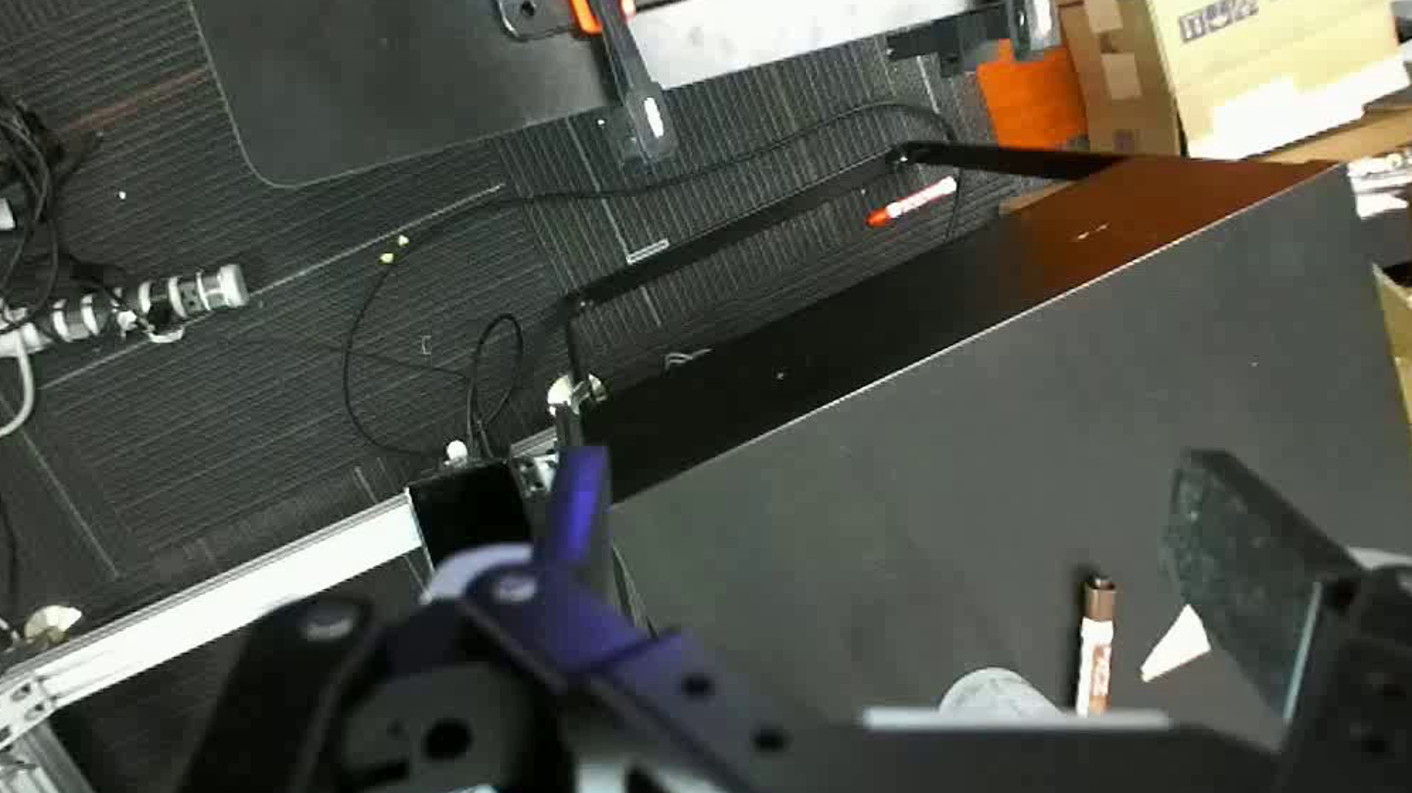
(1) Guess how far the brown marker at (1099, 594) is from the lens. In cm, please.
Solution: 64.7 cm
